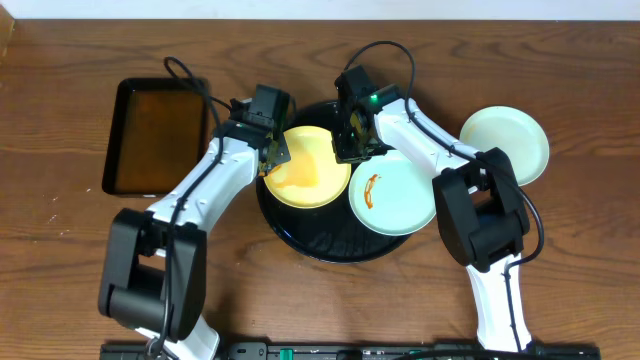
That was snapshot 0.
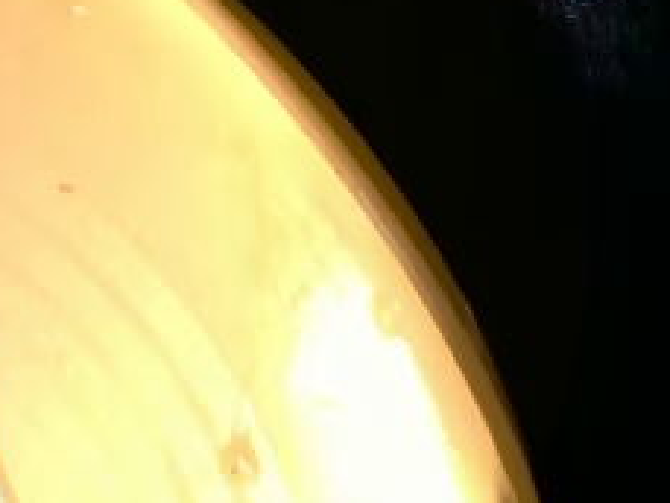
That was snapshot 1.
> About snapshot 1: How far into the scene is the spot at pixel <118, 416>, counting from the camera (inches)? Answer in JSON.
{"result_in": 4.4}
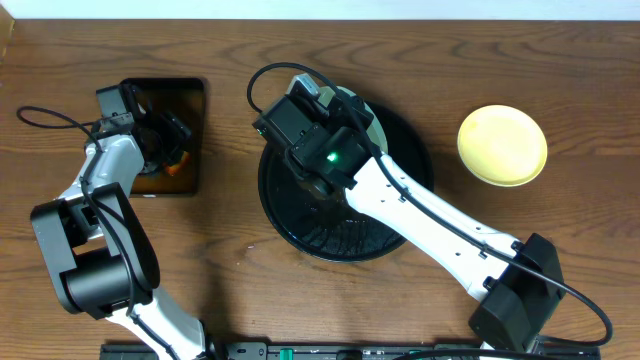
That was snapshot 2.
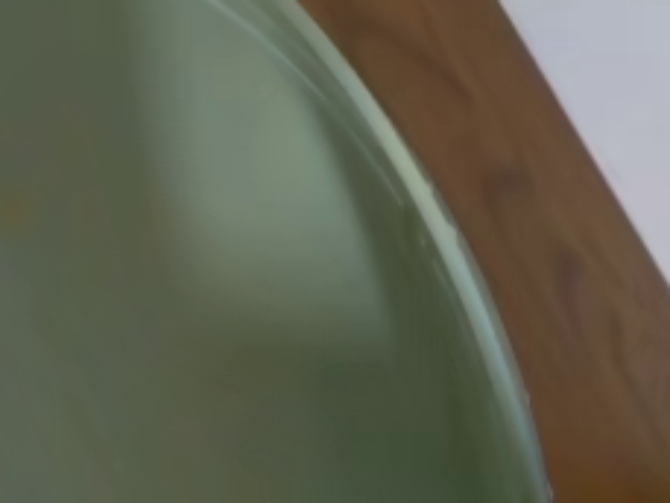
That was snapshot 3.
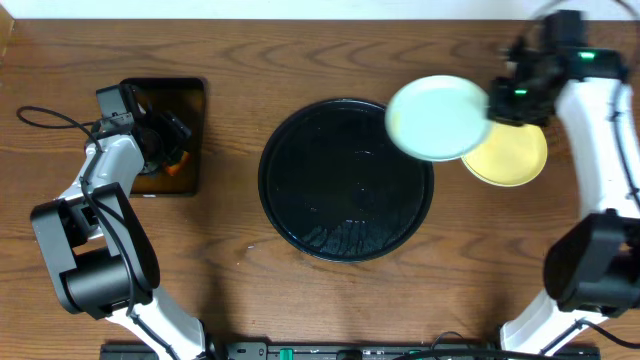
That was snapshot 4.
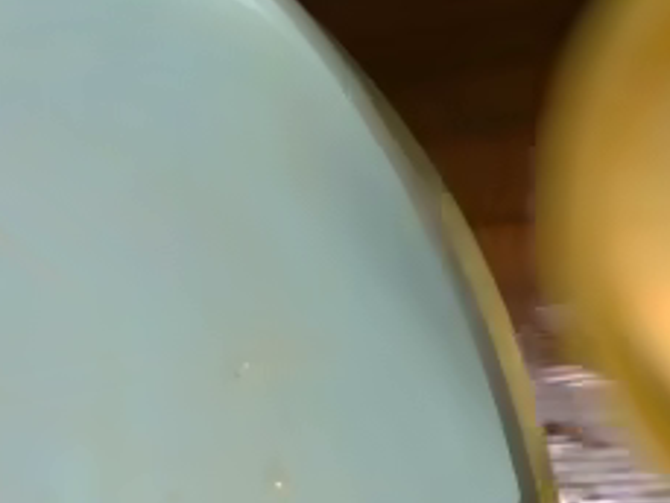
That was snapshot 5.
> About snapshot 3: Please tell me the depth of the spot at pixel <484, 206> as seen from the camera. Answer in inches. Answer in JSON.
{"result_in": 20.4}
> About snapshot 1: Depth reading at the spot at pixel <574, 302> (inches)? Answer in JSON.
{"result_in": 3.4}
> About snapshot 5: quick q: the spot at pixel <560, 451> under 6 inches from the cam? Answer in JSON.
{"result": false}
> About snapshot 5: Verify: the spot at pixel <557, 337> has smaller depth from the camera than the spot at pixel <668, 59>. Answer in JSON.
{"result": false}
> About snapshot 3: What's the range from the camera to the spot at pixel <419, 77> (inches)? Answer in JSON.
{"result_in": 18.9}
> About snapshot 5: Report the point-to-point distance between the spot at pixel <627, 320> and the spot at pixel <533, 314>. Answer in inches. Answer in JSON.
{"result_in": 1.1}
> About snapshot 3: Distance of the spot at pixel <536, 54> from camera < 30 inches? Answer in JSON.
{"result": true}
